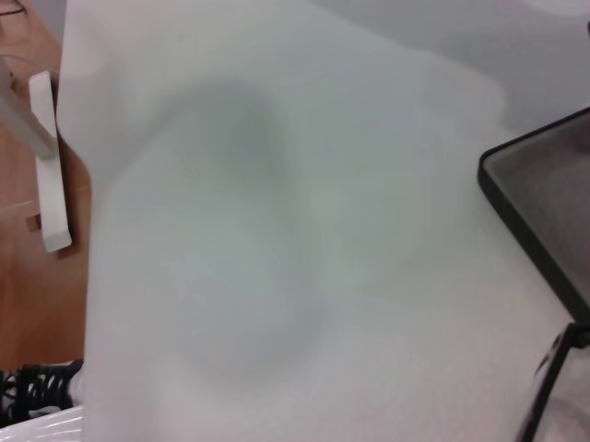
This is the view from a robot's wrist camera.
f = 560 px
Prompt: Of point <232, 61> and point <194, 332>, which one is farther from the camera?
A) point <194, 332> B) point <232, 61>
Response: B

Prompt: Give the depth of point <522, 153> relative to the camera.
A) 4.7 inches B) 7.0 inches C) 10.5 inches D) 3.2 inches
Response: C

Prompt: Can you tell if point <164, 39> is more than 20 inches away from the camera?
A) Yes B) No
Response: B

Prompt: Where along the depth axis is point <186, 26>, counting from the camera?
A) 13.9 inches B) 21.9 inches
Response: A

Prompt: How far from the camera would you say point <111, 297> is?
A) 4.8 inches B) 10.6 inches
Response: B

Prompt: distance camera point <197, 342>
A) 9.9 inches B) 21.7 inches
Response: A

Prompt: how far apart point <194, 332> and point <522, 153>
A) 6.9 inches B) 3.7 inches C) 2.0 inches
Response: A

